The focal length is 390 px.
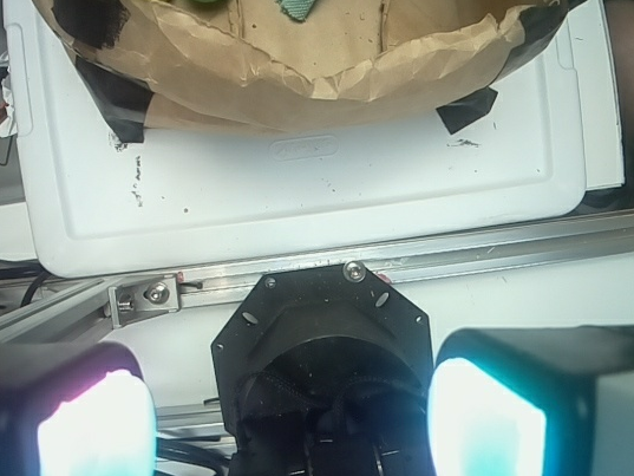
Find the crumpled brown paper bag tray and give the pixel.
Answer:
(308, 71)

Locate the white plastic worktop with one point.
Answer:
(332, 196)

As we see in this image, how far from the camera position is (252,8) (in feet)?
0.810

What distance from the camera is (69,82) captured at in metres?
0.248

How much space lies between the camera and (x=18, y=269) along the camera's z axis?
0.862 ft

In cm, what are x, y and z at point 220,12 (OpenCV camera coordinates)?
(-6.3, -14.9, 24.5)

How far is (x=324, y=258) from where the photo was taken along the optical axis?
10.49 inches

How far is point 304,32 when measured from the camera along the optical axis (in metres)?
0.251

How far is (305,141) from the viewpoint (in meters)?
0.265

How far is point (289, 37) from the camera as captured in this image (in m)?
0.251

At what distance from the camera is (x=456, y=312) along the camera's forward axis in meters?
0.276
